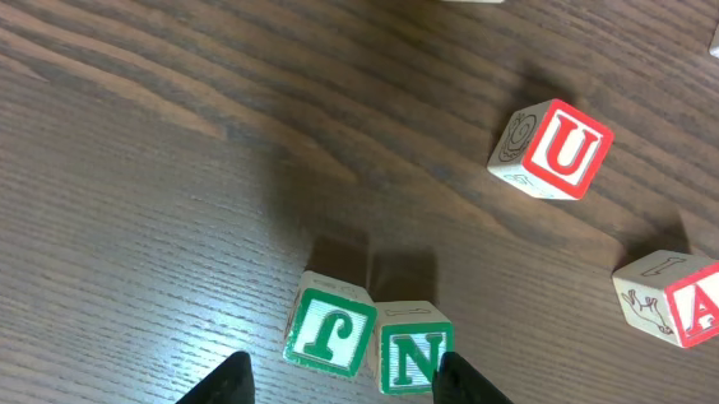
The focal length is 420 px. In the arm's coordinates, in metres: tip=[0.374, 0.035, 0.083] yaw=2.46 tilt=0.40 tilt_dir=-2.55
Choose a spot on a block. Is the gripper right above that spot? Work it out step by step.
Block: pixel (555, 144)
Going straight down, the gripper lands at: (317, 307)
Error right in the image ≈ 0.092 m
Error up in the image ≈ 0.062 m
Image right, in the arm's axes = (cos(yaw), sin(yaw)) = (cos(2.46), sin(2.46)) = (-0.777, 0.630)
Image up, in the arm's axes = (-sin(yaw), cos(yaw)) = (-0.630, -0.777)
Move = error right · image right + error up · image up = 0.092 · (-0.777, 0.630) + 0.062 · (-0.630, -0.777) = (-0.111, 0.010) m
New position = tip + move = (0.374, 0.035) + (-0.111, 0.010) = (0.263, 0.045) m
Length of the move = √((-0.111)² + 0.010²) = 0.111 m
Lined up (within 0.02 m)? 0.111 ≥ 0.02, so no
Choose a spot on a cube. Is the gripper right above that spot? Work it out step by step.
Cube: pixel (333, 314)
Going straight down, the gripper lands at: (317, 307)
Error right in the image ≈ 0.006 m
Error up in the image ≈ -0.003 m
Image right, in the arm's axes = (cos(yaw), sin(yaw)) = (cos(2.46), sin(2.46)) = (-0.777, 0.630)
Image up, in the arm's axes = (-sin(yaw), cos(yaw)) = (-0.630, -0.777)
Move = error right · image right + error up · image up = 0.006 · (-0.777, 0.630) + (-0.003) · (-0.630, -0.777) = (-0.003, 0.006) m
New position = tip + move = (0.374, 0.035) + (-0.003, 0.006) = (0.371, 0.041) m
Length of the move = √((-0.003)² + 0.006²) = 0.007 m
Lined up (within 0.02 m)? 0.007 < 0.02, so yes
